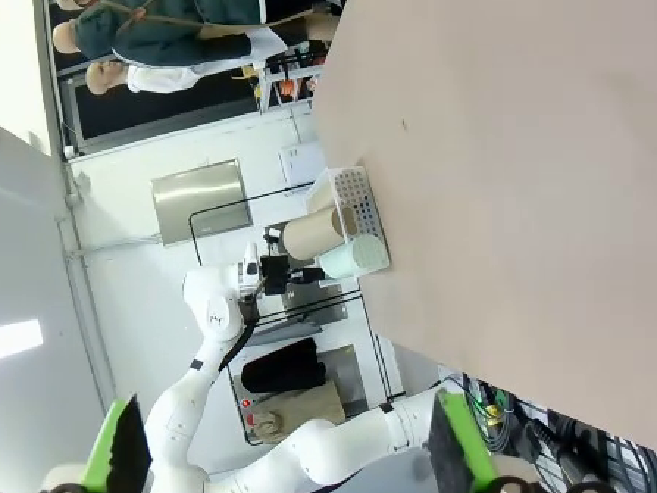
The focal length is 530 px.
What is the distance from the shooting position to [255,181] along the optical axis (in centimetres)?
436.0

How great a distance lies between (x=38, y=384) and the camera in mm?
2856

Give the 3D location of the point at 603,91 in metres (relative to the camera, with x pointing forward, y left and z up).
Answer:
(0.327, -0.192, 0.106)

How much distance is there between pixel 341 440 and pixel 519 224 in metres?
0.69

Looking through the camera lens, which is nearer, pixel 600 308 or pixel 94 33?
pixel 600 308

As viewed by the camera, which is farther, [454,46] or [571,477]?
[571,477]

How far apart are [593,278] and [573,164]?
0.303ft

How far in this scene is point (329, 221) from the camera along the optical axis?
0.99 m

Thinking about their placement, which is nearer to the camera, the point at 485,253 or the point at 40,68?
the point at 485,253

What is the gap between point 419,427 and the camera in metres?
1.07

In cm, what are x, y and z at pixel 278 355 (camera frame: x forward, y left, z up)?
(420.6, 39.4, -87.1)

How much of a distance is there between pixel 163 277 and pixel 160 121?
4.302 feet

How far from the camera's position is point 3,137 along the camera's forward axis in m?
3.00

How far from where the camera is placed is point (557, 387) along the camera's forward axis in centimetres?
48.5

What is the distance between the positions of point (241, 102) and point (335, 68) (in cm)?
359.6

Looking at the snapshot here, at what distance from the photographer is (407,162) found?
75.4cm

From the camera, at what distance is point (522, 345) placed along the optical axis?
543mm

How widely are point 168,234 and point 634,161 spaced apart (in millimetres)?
4211

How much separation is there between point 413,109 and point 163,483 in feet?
2.91

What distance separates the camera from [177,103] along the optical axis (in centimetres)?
429.1

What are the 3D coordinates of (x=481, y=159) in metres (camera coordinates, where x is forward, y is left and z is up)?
(0.536, -0.159, 0.090)

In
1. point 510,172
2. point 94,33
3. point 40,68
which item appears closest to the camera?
point 510,172

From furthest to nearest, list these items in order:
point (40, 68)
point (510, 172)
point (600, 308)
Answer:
point (40, 68) > point (510, 172) > point (600, 308)
